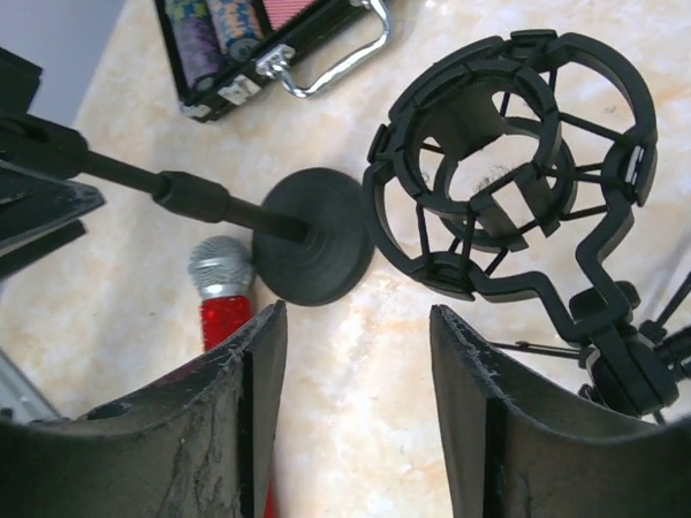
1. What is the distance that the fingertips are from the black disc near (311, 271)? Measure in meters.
0.228m
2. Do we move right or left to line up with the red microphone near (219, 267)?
Left
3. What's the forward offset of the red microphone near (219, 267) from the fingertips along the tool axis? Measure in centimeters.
15.3cm
